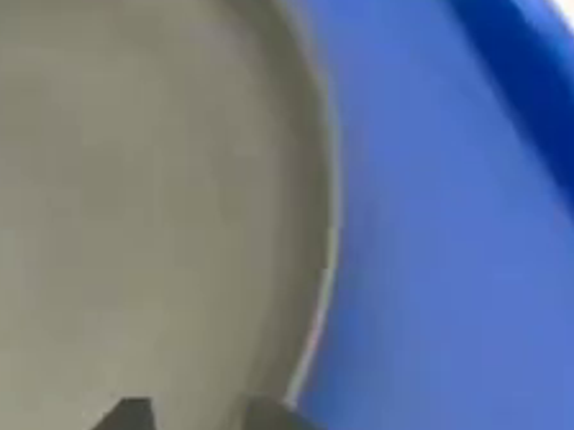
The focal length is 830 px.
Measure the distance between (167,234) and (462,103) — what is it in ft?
0.317

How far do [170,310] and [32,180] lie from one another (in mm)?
62

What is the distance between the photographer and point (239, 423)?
0.682 ft

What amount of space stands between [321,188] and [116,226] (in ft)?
0.206

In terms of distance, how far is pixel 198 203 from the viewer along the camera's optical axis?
0.241m

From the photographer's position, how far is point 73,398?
0.222 metres

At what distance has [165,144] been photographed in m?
0.248

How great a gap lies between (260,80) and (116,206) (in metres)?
0.055

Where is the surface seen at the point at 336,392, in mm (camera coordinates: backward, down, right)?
(-230, 49, 13)

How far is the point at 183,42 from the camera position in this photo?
0.250 meters

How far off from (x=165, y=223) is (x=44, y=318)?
0.147ft

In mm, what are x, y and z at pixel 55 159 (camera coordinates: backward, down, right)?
(-251, -17, -72)

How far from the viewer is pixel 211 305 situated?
0.228 meters

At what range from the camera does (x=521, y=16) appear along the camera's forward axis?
25.5cm

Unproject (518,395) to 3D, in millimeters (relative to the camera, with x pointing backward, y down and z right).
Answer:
(-227, 47, 59)

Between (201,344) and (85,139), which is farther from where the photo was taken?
(85,139)

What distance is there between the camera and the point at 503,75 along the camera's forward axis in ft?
0.865

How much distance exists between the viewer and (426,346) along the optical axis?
234mm

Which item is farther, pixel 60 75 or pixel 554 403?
pixel 60 75

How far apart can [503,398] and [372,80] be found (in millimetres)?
104

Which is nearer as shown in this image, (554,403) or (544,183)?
(554,403)
